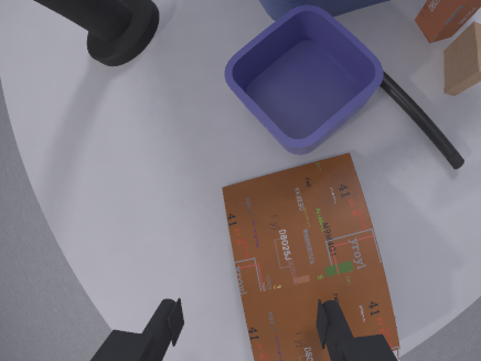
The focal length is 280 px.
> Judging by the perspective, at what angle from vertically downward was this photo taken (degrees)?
13 degrees
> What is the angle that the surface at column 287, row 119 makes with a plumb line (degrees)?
90 degrees
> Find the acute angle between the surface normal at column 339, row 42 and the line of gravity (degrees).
90 degrees
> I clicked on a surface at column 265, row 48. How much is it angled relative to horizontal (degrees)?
90 degrees
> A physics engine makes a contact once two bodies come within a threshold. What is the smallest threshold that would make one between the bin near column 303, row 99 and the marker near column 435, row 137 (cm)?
0.4 centimeters
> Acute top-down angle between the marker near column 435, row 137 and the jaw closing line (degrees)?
45 degrees
